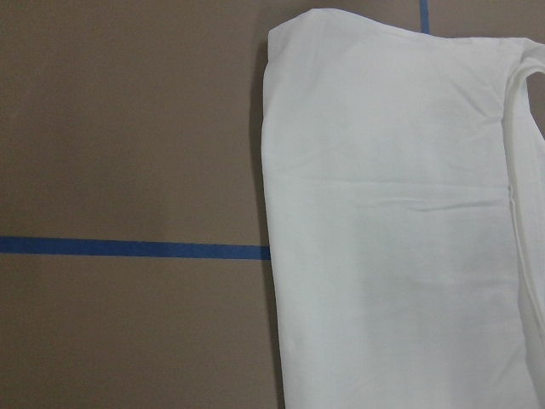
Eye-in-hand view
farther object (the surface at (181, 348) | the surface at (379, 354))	the surface at (379, 354)
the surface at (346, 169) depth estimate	32.5 centimetres
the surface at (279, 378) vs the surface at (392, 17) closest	the surface at (279, 378)
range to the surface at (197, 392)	25.9 centimetres
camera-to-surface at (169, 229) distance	27.0 centimetres
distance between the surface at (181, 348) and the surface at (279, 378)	7.3 centimetres
